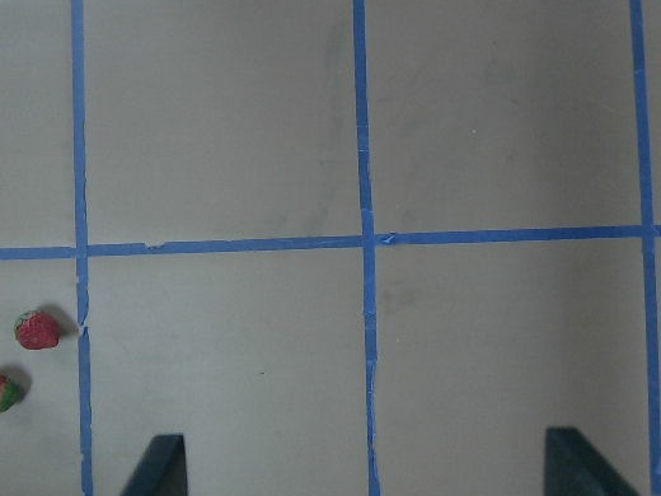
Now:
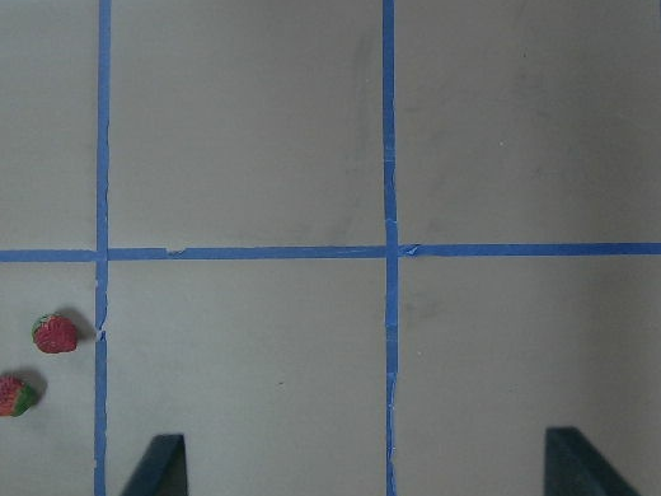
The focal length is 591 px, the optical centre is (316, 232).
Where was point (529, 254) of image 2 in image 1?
[504, 240]
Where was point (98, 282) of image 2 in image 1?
[79, 279]
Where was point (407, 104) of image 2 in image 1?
[380, 95]
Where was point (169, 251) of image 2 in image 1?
[148, 246]
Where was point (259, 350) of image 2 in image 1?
[240, 341]
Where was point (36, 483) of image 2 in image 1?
[23, 478]
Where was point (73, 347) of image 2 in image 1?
[55, 343]
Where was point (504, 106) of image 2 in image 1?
[475, 93]
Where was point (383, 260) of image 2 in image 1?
[360, 249]
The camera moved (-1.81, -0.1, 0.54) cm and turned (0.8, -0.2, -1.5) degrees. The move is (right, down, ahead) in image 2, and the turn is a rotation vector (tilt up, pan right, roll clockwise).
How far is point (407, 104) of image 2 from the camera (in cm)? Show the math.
In image 1: (380, 95)
Lens distortion: small
Without the rotation = (380, 95) rotated by (-0.8, 0.2, 1.5) degrees = (385, 105)
Parallax in x = 385 - 407 = -22 px
Pixels from centre = 385 - 316 = 69 px
Depth = (focal length * move right - pixels from centre * move ahead) / parallax = (591 * (-1.81) - 69 * 0.54) / (-22) = (-1069.71 - 37.26) / (-22) = -1106.97 / (-22) = 50.3 cm
